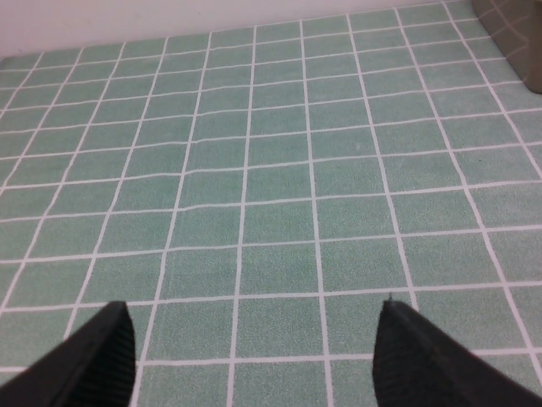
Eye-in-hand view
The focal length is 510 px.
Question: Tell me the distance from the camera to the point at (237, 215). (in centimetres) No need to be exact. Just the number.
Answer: 34

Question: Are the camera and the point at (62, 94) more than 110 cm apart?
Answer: No

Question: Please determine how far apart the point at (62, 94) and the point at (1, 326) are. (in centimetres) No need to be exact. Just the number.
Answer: 27

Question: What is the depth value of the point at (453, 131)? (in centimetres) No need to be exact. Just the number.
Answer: 38

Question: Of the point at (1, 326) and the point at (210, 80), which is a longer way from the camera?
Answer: point at (210, 80)

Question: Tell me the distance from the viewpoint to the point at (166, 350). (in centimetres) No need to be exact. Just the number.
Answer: 27

